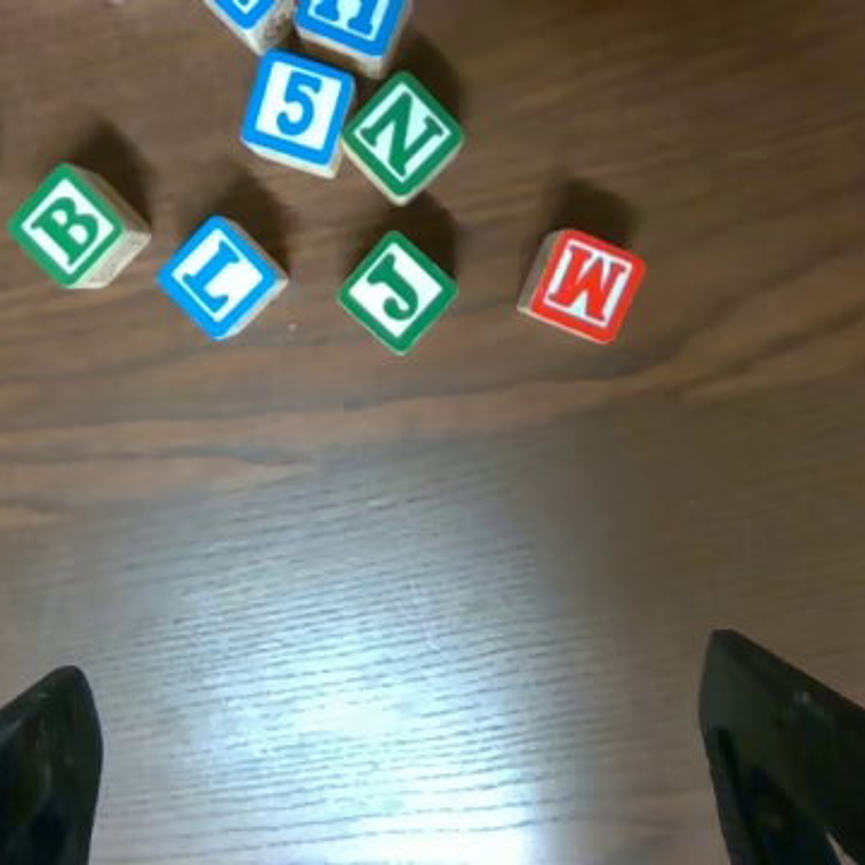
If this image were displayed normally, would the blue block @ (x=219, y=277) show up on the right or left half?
Left.
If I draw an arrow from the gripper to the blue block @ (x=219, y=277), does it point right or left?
Left.
